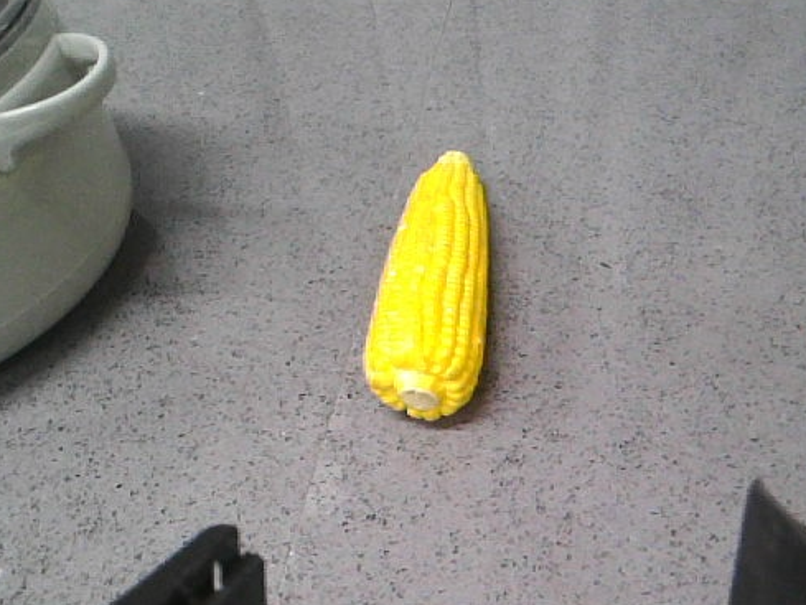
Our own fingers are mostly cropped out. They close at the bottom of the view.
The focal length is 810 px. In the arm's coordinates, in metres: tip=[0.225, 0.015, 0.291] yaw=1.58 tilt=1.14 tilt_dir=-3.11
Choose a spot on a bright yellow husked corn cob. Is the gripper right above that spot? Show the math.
Bright yellow husked corn cob: at (422, 358)
Spot straight below the gripper: below the image
Offset right in the image ≈ -0.034 m
Offset up in the image ≈ 0.175 m
Image right, in the arm's axes = (cos(yaw), sin(yaw)) = (cos(1.58), sin(1.58)) = (-0.009, 1.000)
Image up, in the arm's axes = (-sin(yaw), cos(yaw)) = (-1.000, -0.009)
Move = offset right × image right + offset up × image up = -0.034 × (-0.009, 1.000) + 0.175 × (-1.000, -0.009) = (-0.175, -0.036) m
Target = tip + move = (0.225, 0.015) + (-0.175, -0.036) = (0.050, -0.021) m
Length of the move = √((-0.175)² + (-0.036)²) = 0.179 m
Lined up (within 0.02 m)? 0.179 ≥ 0.02, so no
